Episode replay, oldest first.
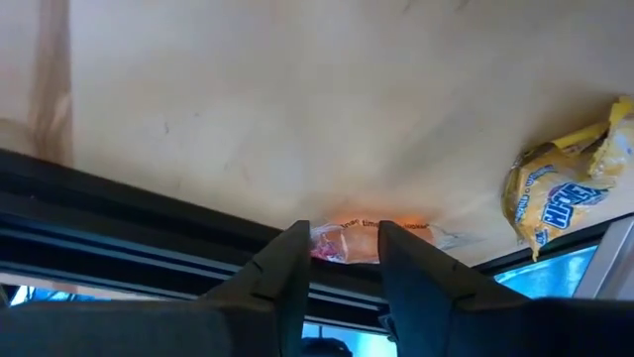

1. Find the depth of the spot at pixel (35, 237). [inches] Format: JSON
{"result_in": 4.2}
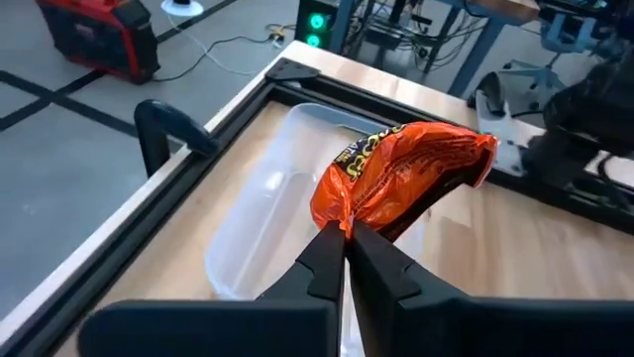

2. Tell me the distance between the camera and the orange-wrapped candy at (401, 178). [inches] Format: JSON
{"result_in": 4.5}
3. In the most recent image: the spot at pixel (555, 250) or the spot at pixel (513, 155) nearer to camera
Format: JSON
{"result": "spot at pixel (555, 250)"}
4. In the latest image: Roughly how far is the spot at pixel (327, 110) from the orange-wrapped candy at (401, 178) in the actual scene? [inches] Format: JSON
{"result_in": 8.2}
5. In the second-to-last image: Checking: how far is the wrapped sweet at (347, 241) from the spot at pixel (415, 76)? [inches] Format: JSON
{"result_in": 2.6}
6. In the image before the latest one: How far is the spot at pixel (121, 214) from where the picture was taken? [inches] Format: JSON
{"result_in": 4.6}
